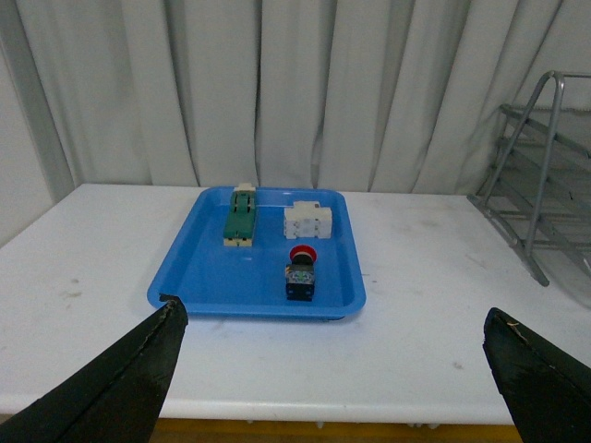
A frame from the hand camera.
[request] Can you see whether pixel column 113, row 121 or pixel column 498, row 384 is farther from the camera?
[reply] pixel column 113, row 121
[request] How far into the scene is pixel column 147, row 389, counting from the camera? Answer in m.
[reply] 0.081 meters
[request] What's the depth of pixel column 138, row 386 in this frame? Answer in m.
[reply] 0.077 meters
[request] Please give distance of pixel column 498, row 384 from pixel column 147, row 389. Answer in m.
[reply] 0.085 meters
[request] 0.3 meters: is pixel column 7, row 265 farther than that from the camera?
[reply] yep
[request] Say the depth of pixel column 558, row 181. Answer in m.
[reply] 0.506 meters
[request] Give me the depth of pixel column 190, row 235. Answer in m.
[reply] 0.559 meters
